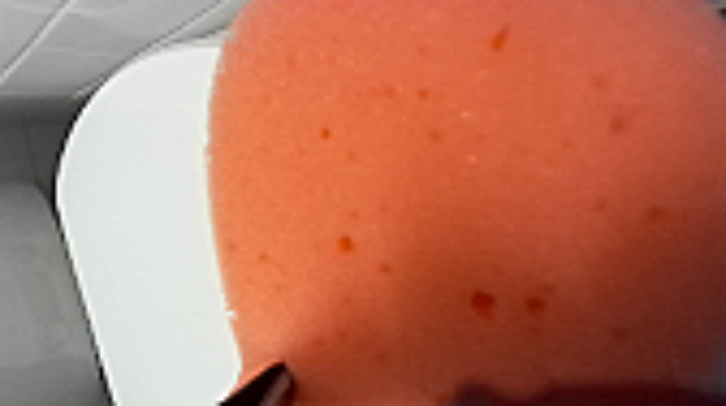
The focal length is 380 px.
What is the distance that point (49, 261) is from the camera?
0.403 meters

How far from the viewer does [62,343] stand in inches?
15.78

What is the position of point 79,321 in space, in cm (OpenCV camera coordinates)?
(-29.9, 12.7, 41.1)

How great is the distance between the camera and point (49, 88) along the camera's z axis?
0.416 meters

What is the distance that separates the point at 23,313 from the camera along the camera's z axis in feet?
1.267

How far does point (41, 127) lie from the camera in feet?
1.935

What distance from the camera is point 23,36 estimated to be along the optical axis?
0.283m

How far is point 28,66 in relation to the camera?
13.55 inches

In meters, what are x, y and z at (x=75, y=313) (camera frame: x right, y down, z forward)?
(-0.303, 0.117, 0.410)

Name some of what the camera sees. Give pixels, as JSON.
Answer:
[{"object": "white lid", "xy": [140, 218]}, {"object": "sponge", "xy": [477, 205]}]

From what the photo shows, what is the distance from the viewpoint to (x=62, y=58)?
1.094 feet
